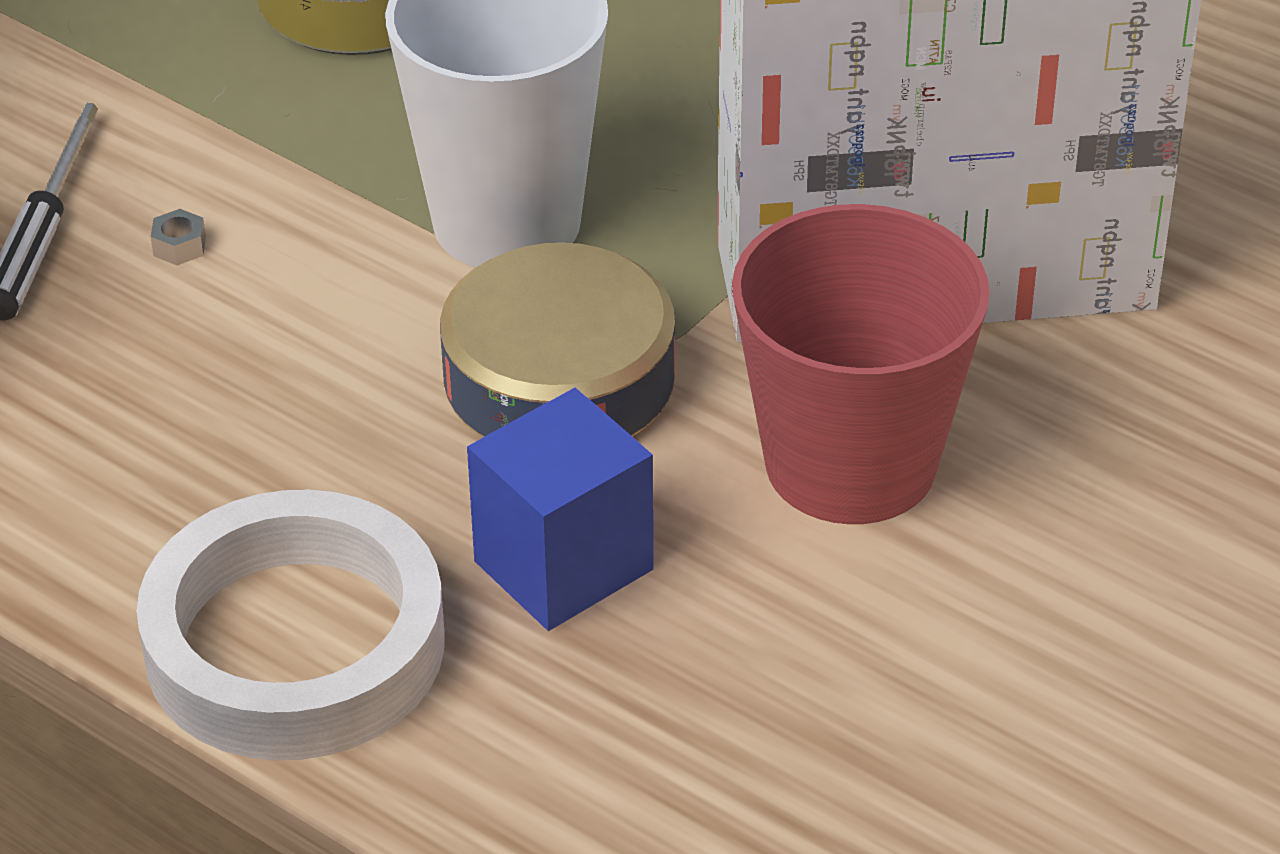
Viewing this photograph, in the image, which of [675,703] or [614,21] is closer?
[675,703]

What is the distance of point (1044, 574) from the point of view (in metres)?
1.08

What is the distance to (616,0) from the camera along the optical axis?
132.0 centimetres

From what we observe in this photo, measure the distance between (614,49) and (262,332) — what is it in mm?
217

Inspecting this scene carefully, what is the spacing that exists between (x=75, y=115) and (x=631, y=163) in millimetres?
228

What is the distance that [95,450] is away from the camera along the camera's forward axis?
1127mm

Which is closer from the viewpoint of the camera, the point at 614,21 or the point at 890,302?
the point at 890,302

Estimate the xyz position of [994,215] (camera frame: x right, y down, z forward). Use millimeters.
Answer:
(129, -77, 1134)

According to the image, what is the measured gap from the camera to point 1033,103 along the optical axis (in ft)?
3.61

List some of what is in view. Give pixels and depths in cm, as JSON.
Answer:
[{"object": "block", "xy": [561, 508], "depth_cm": 102.7}]

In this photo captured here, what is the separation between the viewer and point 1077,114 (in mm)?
1106

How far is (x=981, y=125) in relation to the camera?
1.10 meters

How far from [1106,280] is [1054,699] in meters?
0.20

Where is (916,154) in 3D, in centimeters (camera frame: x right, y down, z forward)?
(9.8, -9.7, 111.1)

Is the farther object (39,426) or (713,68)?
(713,68)

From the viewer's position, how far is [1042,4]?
1070mm

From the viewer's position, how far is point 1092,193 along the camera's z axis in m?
1.13

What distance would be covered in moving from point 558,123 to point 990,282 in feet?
0.56
